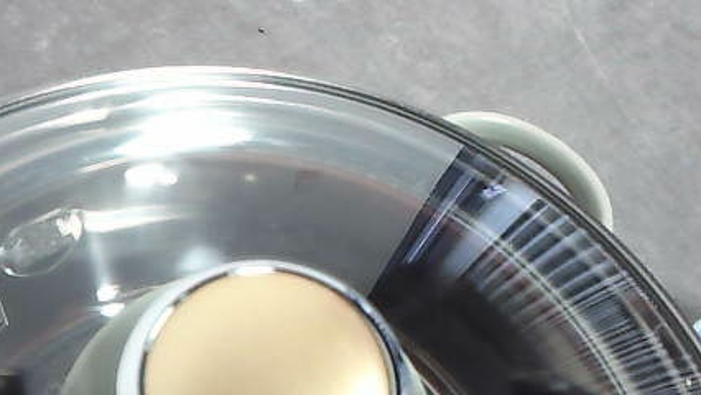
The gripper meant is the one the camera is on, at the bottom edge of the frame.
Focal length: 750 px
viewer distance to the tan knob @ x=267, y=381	4.6 inches
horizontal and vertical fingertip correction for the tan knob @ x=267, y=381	0.0 inches to the left, 0.4 inches up
